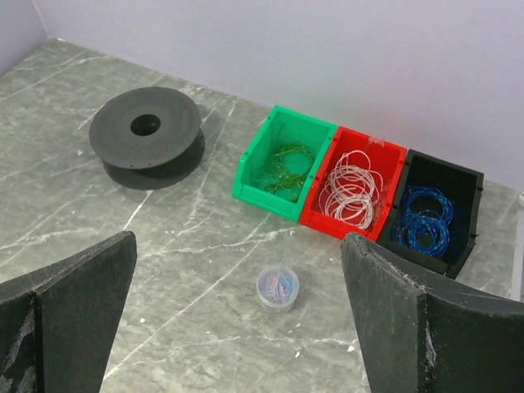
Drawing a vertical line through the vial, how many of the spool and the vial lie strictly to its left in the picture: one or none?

One

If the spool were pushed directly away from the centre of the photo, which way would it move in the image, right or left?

Left

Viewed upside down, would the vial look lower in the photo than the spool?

No

